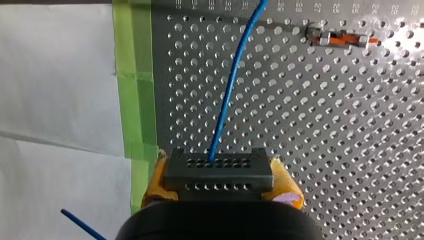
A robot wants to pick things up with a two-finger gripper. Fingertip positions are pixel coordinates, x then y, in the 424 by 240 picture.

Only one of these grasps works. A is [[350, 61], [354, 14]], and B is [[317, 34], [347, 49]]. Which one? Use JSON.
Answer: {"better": "A", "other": "too_narrow"}

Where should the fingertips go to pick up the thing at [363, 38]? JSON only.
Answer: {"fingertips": [[332, 58], [342, 15]]}

